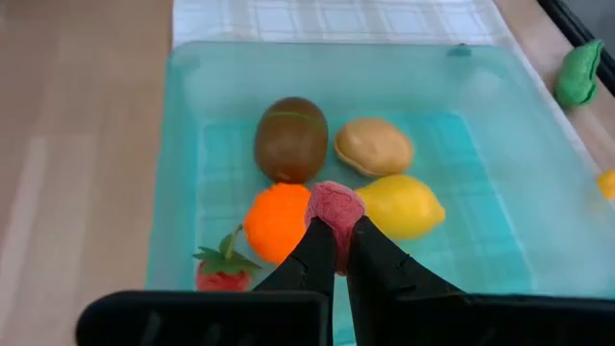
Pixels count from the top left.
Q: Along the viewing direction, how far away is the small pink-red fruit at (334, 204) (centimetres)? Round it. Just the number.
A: 11
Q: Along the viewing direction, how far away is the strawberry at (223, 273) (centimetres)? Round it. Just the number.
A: 18
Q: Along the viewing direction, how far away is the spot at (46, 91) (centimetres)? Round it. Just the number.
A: 25
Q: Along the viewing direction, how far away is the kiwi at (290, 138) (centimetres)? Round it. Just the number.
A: 20
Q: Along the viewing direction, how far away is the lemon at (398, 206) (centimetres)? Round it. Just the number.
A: 20
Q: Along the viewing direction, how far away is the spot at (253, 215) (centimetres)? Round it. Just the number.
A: 19
